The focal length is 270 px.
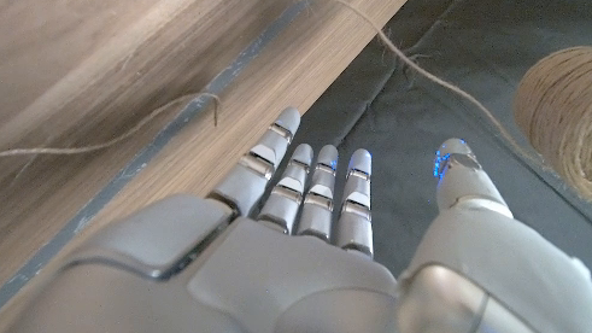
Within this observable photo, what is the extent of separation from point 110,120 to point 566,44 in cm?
80.2

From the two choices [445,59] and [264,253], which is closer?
[264,253]

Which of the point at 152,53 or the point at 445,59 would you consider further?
the point at 445,59

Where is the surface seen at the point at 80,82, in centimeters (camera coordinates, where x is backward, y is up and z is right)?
(-14.4, 3.6, -10.0)

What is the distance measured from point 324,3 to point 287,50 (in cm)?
5.8

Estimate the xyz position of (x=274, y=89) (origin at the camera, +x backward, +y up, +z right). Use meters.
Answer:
(-0.324, 0.083, -0.023)

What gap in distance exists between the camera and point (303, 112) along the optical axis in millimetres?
488

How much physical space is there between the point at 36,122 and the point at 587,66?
0.926 feet

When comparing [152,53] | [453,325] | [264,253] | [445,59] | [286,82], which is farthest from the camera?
[445,59]

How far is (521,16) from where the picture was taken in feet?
1.75

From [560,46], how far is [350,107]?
0.48 m

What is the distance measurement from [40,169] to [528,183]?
660 millimetres

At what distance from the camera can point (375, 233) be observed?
468 millimetres

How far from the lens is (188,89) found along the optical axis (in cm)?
20.7

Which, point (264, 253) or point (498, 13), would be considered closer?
point (264, 253)

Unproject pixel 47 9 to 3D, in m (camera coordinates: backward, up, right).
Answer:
(-0.115, 0.054, -0.091)

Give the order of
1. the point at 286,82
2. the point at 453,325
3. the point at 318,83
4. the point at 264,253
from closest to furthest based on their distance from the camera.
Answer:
the point at 453,325 → the point at 264,253 → the point at 286,82 → the point at 318,83

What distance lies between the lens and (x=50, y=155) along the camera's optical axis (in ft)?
0.52

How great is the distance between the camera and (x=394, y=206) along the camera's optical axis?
1.545 feet

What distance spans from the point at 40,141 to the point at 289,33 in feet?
0.65

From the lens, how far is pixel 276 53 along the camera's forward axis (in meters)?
0.27

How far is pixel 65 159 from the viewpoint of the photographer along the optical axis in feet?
0.55

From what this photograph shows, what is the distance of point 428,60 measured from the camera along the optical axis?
0.51m
